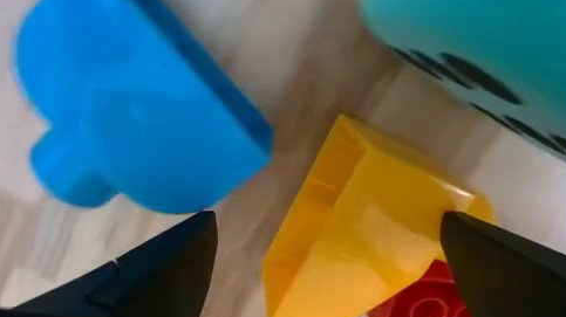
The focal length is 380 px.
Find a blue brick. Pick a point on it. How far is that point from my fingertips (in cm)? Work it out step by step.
Where the fingertips would meet: pixel (335, 231), depth ≈ 11.0 cm
Blue brick: pixel (134, 109), depth ≈ 9.5 cm
Forward = object depth − fingertip depth = 9.5 − 11.0 = -1.5 cm
Right of the fingertips ≈ -5.2 cm
Down from the fingertips ≈ -3.3 cm
Distance = √(forward² + right² + down²) = √((-1.5)² + (-5.2)² + (-3.3)²) = 6.3 cm
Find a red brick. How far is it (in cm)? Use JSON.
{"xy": [431, 316], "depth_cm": 13.1}
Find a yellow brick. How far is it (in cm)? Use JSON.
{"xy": [362, 226], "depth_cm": 10.2}
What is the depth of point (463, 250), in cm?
9.7
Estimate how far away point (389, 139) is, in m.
0.121
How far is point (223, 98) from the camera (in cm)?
9.9
